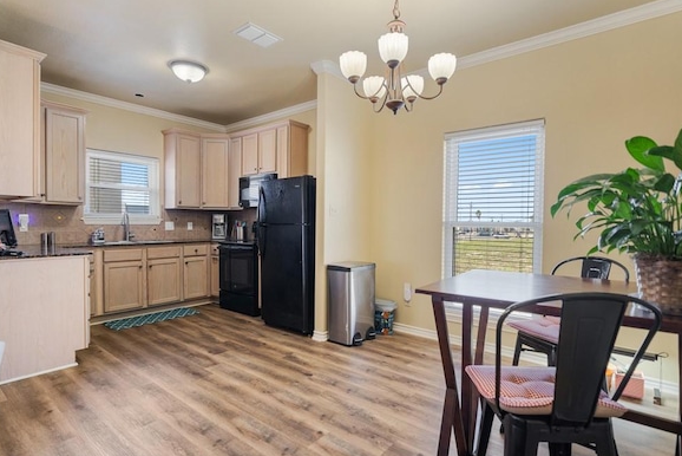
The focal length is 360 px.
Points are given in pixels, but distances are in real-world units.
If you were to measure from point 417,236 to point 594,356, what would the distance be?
270 centimetres

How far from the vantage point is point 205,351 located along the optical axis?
3.32 m

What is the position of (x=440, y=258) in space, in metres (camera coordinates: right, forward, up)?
(0.99, 3.55, -0.30)

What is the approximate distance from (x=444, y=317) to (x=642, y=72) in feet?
8.31

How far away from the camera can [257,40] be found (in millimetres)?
3085

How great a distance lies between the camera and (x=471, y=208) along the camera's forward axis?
3398 millimetres

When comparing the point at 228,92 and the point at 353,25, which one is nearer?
the point at 353,25

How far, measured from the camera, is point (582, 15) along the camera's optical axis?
264cm

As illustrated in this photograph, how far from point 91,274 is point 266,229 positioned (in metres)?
1.96

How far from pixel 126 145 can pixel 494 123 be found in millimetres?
4421

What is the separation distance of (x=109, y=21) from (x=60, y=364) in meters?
2.70

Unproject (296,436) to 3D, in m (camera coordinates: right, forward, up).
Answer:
(-0.24, 1.98, -1.14)

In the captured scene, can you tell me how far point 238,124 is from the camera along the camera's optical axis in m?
5.67

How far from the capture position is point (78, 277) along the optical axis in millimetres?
3019

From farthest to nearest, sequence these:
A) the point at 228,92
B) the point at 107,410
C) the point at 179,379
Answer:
the point at 228,92
the point at 179,379
the point at 107,410

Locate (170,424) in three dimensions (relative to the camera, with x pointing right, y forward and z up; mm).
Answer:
(-980, 2109, -1131)

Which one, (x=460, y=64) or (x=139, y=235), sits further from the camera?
(x=139, y=235)

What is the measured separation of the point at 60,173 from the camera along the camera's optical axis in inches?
153

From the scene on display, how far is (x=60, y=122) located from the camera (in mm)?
3813

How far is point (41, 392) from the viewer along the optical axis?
2.52 meters

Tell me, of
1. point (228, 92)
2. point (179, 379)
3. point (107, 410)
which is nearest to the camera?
point (107, 410)

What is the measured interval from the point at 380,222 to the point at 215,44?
2.33m

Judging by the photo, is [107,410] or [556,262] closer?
[107,410]
